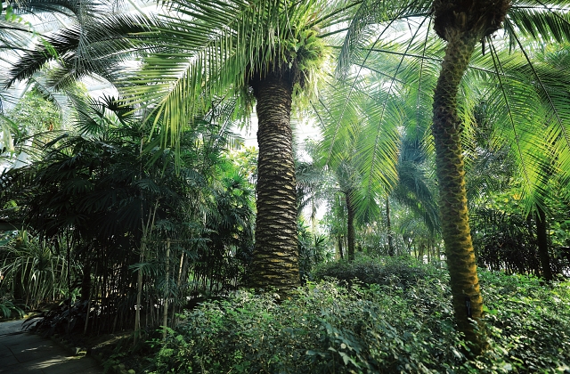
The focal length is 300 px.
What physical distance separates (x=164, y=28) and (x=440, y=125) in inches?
114

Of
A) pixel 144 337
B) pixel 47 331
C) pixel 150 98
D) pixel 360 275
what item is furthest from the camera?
pixel 360 275

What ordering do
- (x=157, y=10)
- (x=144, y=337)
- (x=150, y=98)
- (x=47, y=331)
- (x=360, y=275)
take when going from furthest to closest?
(x=157, y=10), (x=360, y=275), (x=47, y=331), (x=144, y=337), (x=150, y=98)

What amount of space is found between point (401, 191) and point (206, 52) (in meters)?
8.87

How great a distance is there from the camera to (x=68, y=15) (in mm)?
6602

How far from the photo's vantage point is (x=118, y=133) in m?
4.21

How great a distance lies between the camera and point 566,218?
7188mm

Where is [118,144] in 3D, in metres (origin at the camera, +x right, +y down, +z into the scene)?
(-2.35, -0.60, 4.24)

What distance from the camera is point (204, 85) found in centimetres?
338

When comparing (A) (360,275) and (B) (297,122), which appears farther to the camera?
(B) (297,122)

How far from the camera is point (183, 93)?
9.67ft

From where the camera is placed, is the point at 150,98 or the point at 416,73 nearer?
the point at 150,98

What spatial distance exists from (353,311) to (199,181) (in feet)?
8.09

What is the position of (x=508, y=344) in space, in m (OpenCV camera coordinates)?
(1.55, 1.09, 2.07)

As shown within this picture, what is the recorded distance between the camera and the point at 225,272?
20.7 ft

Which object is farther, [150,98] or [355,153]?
[355,153]

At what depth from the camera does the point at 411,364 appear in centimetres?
164

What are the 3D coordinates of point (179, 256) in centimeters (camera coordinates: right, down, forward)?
(-146, 97, 414)

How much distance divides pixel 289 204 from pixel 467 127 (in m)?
3.17

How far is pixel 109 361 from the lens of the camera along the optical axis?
3408 mm

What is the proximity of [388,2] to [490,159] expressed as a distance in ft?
19.6

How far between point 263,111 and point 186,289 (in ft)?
10.3

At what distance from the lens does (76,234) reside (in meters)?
4.48
